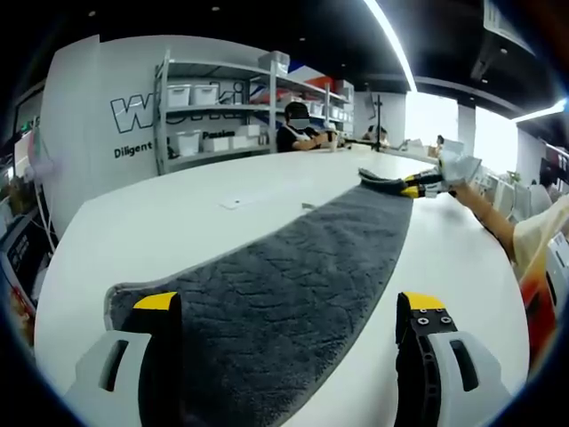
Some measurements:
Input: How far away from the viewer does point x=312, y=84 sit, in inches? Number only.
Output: 149.9
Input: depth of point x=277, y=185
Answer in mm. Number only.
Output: 521
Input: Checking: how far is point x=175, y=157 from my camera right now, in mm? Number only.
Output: 1764
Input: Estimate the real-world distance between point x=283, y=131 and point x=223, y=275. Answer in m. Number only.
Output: 1.624
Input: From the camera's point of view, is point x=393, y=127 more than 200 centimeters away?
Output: yes
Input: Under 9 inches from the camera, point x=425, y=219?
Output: no
